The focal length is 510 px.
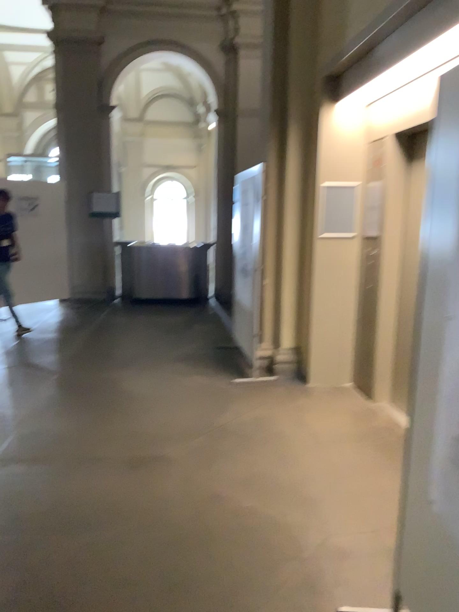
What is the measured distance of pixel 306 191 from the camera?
4.66 m

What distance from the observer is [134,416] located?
378 cm

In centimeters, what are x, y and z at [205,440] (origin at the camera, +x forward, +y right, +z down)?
(340, -17, 91)

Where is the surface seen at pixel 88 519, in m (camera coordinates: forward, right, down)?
(2.50, -0.70, 1.05)

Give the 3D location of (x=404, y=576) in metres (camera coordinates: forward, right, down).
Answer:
(1.83, 0.62, 0.98)

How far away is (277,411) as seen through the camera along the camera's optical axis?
3938mm

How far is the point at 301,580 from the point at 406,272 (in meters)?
2.44

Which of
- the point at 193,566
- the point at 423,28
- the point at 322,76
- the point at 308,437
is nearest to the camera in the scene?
the point at 193,566

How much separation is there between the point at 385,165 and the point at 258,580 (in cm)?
308

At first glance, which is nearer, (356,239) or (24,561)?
(24,561)

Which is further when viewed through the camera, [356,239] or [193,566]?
[356,239]

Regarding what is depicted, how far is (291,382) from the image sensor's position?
4.65 meters

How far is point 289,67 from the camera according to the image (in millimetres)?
4617

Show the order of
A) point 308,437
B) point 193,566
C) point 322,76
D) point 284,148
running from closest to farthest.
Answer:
point 193,566 → point 308,437 → point 322,76 → point 284,148

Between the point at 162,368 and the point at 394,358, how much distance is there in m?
2.18

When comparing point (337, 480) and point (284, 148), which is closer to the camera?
point (337, 480)

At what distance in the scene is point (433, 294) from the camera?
1.60 metres

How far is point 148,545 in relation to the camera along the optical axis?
2.32m

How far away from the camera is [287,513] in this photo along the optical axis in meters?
2.57

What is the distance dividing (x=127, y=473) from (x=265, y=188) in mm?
2973

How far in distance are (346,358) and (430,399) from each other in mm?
3012

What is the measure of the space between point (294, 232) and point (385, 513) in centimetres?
288

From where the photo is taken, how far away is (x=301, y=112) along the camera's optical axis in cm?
459
